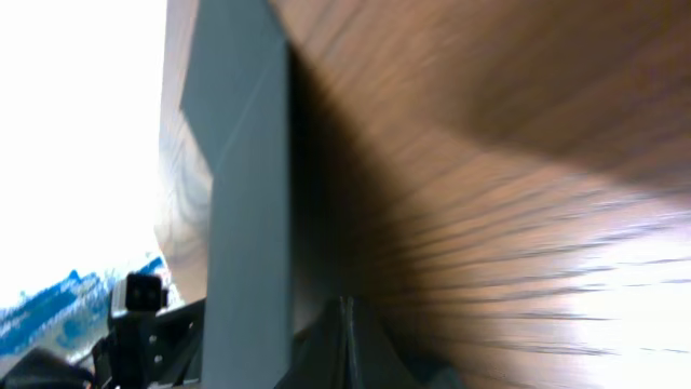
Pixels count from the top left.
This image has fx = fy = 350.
From the viewpoint of this photo, the spot at pixel (175, 55) is 29.8 cm away.
The spot at pixel (607, 294) sits 9.3 cm from the camera.
The spot at pixel (434, 191) lies at roughly 12.8 cm from the camera.
The spot at pixel (408, 136) sits 12.8 cm from the camera.
In this photo, of the spot at pixel (189, 273) and the spot at pixel (324, 77), the one closer to the camera is the spot at pixel (324, 77).
In camera coordinates, the spot at pixel (228, 57) has a depth of 21.9 cm.
The segment joining the spot at pixel (434, 191) and the spot at pixel (607, 294) has a length of 5.8 cm.
